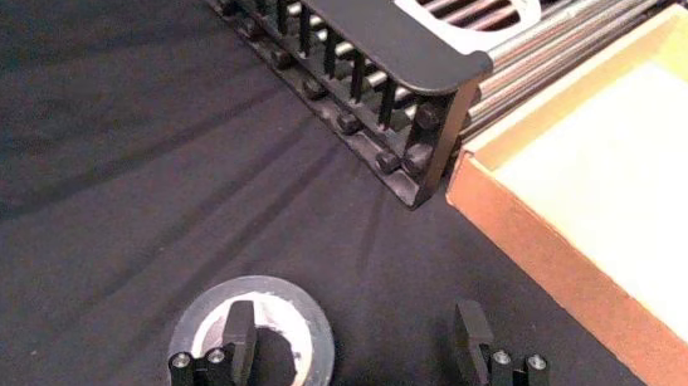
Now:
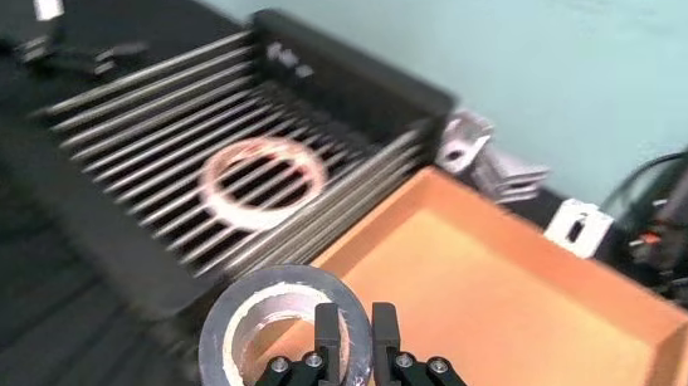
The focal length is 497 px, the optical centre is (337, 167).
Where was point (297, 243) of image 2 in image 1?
[546, 55]
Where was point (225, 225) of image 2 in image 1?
hidden
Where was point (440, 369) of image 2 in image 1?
on the gripper
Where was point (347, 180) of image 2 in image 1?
out of view
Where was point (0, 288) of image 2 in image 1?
[182, 82]
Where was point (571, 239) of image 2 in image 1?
out of view
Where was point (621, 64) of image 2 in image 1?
out of view
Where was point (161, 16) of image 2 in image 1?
out of view
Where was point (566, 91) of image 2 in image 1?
out of view
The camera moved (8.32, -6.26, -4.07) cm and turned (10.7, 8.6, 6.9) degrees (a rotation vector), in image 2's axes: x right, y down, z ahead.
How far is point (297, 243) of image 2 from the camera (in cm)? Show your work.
Same point in image 1: (546, 55)
Lens distortion: small
With the camera's turn undone = (546, 55) rotated by (-10.7, -8.6, -6.9) degrees = (450, 135)
Shift in x = 450 − 297 = 153 px
Pixels from centre = 450 − 337 = 113 px
Depth = (focal length × move right − pixels from centre × move ahead) ÷ shift = (497 × 8.32 − 113 × (-4.07)) ÷ 153 = (4135.04 − (-459.91)) ÷ 153 = 4594.95 ÷ 153 = 30.0 cm
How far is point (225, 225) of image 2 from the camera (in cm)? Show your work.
Same point in image 1: hidden, so can't triangulate
Estimated depth ≈ 37.2 cm
